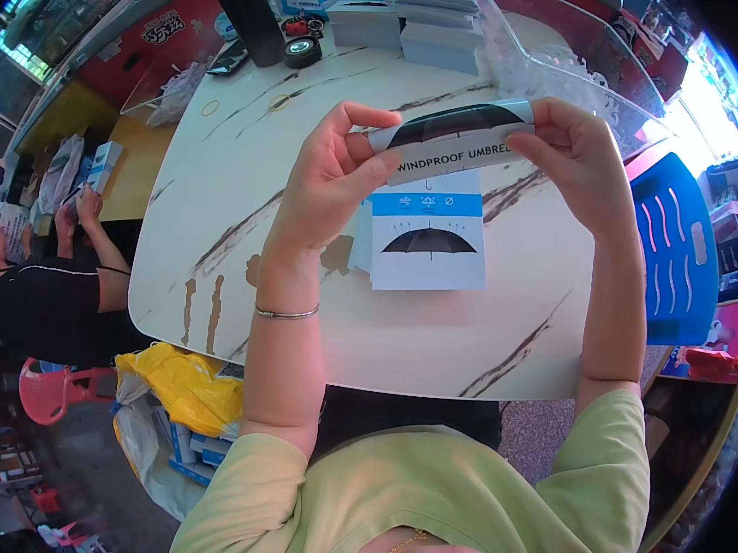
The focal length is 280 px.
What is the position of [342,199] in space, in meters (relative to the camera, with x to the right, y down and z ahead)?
(-0.017, -0.051, 0.183)

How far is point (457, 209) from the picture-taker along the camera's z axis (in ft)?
0.96

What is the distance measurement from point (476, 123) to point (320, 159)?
111 millimetres

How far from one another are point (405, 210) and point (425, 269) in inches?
2.62

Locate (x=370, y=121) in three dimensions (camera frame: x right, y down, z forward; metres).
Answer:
(0.003, -0.106, 0.174)

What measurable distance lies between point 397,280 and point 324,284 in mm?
82

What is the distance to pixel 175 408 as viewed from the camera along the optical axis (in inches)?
9.32

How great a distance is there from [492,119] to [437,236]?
148 millimetres

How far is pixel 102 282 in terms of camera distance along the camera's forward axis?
1.302ft

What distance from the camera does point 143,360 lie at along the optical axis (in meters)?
0.27

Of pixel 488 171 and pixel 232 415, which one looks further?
pixel 488 171

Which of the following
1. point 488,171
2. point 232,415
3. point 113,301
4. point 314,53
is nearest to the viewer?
point 232,415

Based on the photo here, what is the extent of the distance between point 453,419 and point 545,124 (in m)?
0.40

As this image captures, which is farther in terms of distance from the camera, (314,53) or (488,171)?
(314,53)

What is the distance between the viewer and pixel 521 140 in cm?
15.9

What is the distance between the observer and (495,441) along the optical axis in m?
0.39

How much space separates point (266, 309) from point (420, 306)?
0.16 metres

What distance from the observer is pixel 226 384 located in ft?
0.98

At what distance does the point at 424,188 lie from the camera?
298 millimetres

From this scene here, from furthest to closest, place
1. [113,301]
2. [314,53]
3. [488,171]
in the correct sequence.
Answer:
[113,301] > [314,53] > [488,171]

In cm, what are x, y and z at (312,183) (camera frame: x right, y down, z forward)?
(-3.7, -6.3, 18.2)

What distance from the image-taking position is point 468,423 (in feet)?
1.25

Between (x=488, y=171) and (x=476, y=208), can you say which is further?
(x=488, y=171)
